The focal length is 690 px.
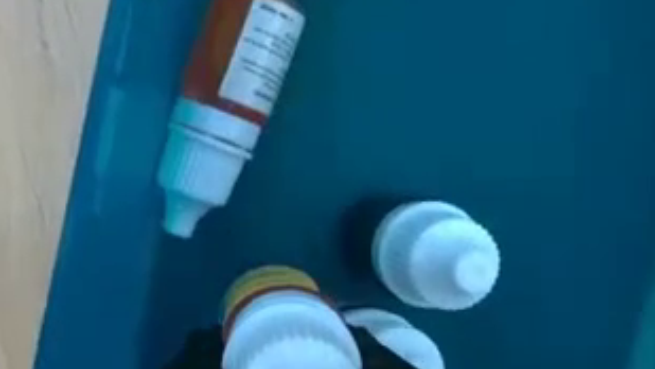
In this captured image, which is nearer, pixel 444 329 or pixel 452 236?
pixel 452 236

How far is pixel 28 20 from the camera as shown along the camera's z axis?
134 mm

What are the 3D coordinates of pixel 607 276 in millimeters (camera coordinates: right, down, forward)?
(58, 20, 157)

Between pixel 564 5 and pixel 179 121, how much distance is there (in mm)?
85

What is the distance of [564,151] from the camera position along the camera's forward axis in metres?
0.154

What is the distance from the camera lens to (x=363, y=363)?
90 mm

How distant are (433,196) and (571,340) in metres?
0.043

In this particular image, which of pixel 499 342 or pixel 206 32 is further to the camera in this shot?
pixel 499 342

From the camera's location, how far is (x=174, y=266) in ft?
0.436

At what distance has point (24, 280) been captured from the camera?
135mm

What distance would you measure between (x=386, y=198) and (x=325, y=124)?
20 millimetres

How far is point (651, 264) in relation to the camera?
0.522 feet

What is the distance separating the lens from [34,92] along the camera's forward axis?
13.5 cm

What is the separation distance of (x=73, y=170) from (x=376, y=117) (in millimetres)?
64

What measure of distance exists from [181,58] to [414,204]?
0.053m

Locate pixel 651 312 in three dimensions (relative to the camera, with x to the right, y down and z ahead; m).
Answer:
(0.068, 0.028, 0.159)

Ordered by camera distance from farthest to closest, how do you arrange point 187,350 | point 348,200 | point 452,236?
point 348,200, point 452,236, point 187,350

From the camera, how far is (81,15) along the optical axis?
5.37 inches

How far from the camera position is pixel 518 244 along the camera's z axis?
0.499ft

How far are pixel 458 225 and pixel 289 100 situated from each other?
1.66 inches

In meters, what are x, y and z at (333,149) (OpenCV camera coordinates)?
(0.001, -0.007, 0.144)

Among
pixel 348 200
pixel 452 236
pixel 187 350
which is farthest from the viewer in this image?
pixel 348 200

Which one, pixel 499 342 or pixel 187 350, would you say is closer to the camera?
pixel 187 350
